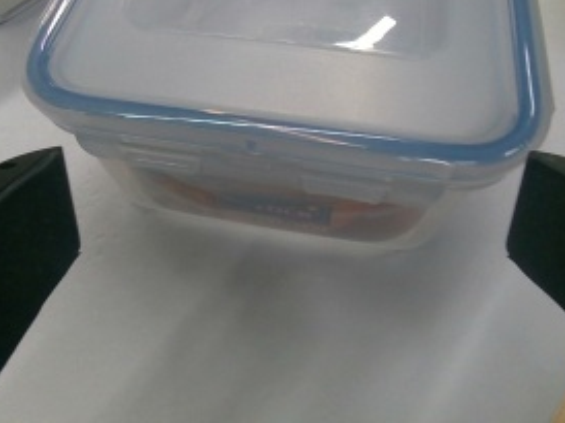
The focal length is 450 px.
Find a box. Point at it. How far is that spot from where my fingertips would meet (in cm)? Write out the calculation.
Where the fingertips would meet: at (302, 183), depth ~ 11.2 cm
Box: at (289, 60), depth ~ 11.3 cm
Ahead = object depth - fingertip depth = 11.3 - 11.2 = 0.1 cm
Right of the fingertips ~ -0.3 cm
Down from the fingertips ~ -3.1 cm
Straight-line distance = sqrt(ahead**2 + right**2 + down**2) = sqrt(0.1**2 + (-0.3)**2 + (-3.1)**2) = 3.1 cm
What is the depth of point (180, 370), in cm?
13.5
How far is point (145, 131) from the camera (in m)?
0.10
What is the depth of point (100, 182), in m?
0.17
